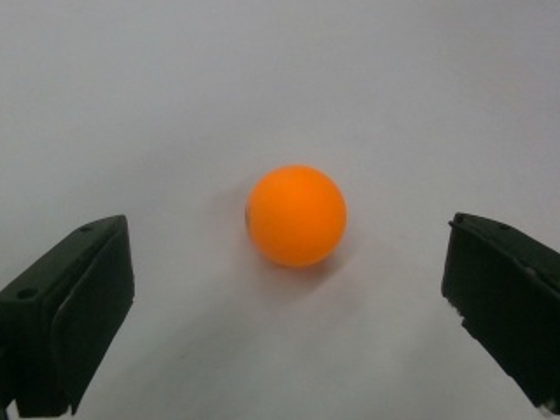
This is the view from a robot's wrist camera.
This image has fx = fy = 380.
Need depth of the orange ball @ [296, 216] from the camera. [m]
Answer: 0.138
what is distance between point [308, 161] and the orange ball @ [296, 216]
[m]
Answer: 0.069
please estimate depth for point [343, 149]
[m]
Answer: 0.209
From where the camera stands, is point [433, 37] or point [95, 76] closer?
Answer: point [95, 76]
